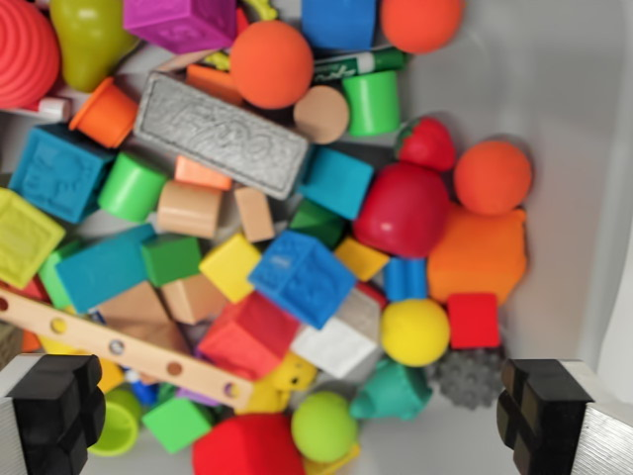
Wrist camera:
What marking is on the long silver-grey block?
Raised, script-like lettering
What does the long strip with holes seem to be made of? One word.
Wood
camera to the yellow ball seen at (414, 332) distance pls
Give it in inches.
I'd say 16.7 inches.
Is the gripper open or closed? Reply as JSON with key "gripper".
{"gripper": "open"}
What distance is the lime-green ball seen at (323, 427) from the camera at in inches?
I'd say 17.6 inches.
